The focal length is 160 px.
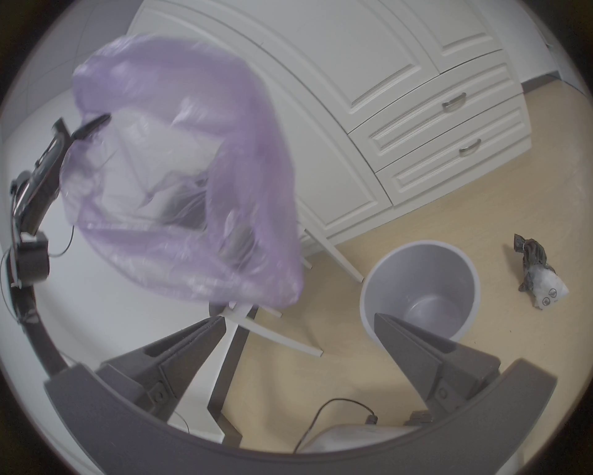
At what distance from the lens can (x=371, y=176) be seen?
0.575 metres

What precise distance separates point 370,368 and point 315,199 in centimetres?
67.7

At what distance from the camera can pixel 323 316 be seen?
0.648 m

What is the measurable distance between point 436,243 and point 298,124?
0.558 metres

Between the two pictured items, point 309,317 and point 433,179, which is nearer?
point 433,179

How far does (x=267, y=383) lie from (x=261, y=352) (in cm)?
19.8

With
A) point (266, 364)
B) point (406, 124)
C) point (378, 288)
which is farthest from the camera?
point (266, 364)

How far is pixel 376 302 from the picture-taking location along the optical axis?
1.083 feet

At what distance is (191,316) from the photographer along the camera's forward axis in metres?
0.772

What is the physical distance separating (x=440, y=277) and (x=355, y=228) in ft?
1.681

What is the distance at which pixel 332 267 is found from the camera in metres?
0.821

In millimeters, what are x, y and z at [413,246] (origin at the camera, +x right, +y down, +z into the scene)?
(253, 18, 300)

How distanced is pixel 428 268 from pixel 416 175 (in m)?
0.404

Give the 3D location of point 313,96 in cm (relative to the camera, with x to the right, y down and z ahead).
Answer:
(5.8, -46.9, 42.3)

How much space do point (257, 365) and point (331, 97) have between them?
121.4cm

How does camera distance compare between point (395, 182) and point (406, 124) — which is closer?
point (406, 124)

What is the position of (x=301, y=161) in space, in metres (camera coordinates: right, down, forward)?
(0.021, -0.307, 0.605)

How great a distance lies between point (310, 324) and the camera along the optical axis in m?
0.666

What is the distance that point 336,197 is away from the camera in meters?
0.685

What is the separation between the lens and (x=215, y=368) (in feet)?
2.334

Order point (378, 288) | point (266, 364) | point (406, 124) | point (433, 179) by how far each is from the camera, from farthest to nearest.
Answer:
1. point (266, 364)
2. point (433, 179)
3. point (406, 124)
4. point (378, 288)

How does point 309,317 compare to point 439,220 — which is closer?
point 439,220

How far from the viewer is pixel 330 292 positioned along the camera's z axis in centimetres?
71.3
